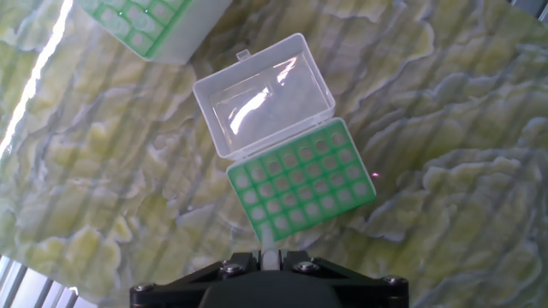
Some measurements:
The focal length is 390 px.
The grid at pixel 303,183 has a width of eight centimetres.
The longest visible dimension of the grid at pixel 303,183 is twelve centimetres.
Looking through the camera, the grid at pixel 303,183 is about thirty-seven centimetres away.
